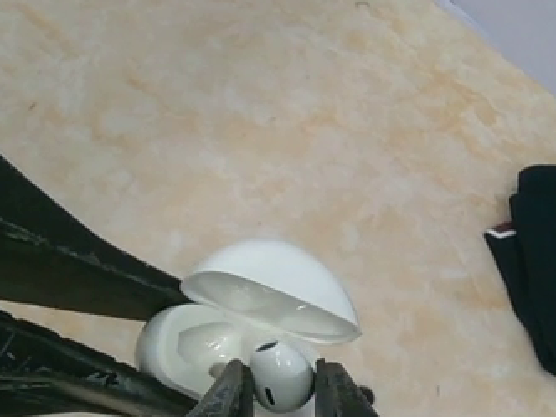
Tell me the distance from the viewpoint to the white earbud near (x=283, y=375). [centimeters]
13.6 cm
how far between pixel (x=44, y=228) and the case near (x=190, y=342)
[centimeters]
4.1 cm
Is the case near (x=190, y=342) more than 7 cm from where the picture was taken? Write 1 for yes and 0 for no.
1
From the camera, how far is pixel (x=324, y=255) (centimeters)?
49.9 cm
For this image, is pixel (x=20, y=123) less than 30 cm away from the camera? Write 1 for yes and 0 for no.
0
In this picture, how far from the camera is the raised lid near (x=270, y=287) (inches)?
5.9 in
